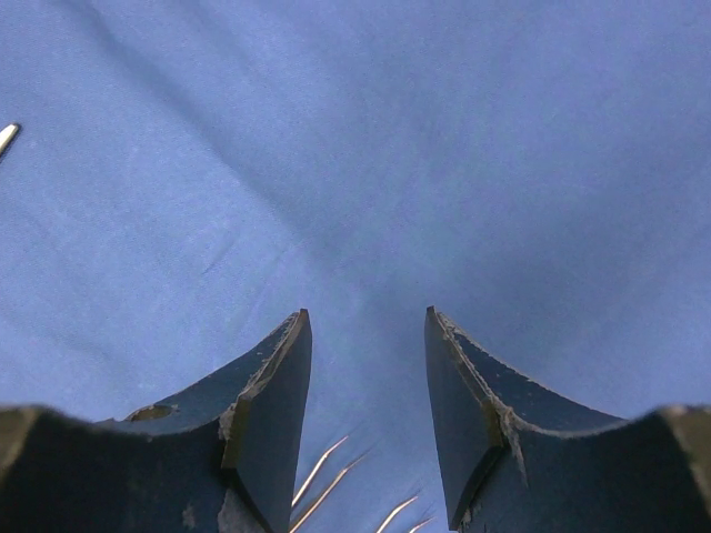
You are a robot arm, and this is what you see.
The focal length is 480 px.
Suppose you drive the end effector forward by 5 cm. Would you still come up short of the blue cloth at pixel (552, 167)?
Yes
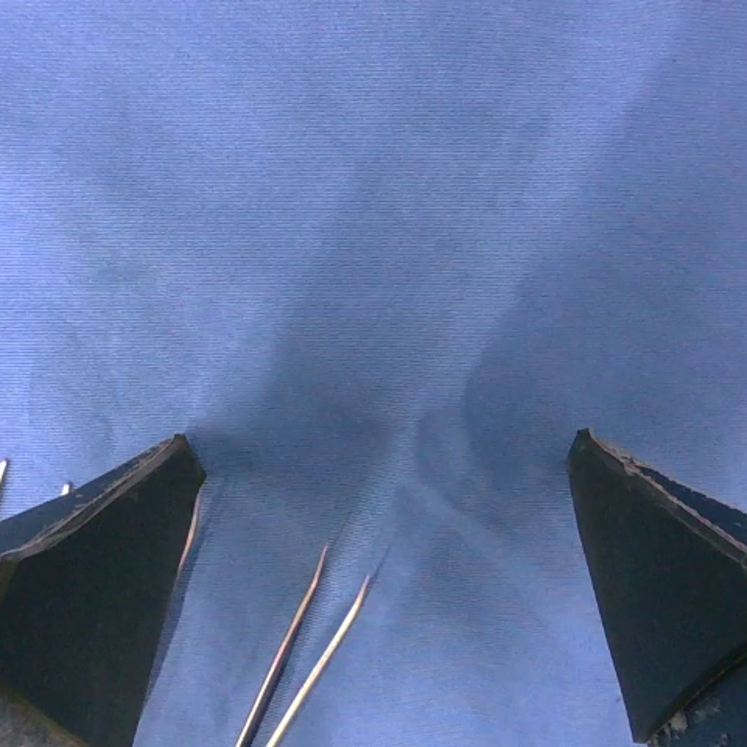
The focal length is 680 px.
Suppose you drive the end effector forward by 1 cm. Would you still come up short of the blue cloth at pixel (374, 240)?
Yes
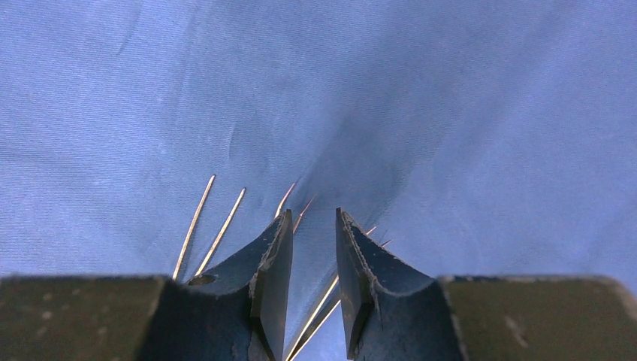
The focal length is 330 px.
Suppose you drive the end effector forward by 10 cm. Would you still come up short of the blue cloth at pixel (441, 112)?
No
